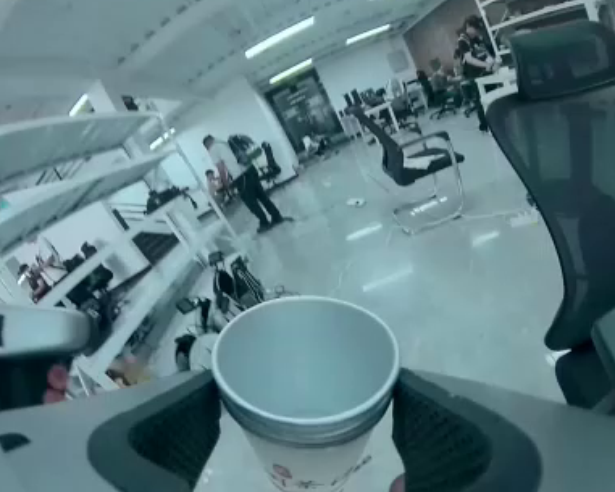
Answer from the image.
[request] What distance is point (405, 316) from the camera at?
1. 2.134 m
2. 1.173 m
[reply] 2. 1.173 m
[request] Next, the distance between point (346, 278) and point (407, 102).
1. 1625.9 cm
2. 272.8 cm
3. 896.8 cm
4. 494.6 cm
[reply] 4. 494.6 cm
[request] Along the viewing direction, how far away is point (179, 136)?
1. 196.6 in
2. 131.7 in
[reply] 1. 196.6 in
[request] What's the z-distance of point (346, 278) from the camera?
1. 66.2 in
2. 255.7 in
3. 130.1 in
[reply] 1. 66.2 in
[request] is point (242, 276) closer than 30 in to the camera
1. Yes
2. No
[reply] 2. No
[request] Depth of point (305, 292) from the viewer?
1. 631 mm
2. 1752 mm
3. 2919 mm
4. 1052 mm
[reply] 2. 1752 mm
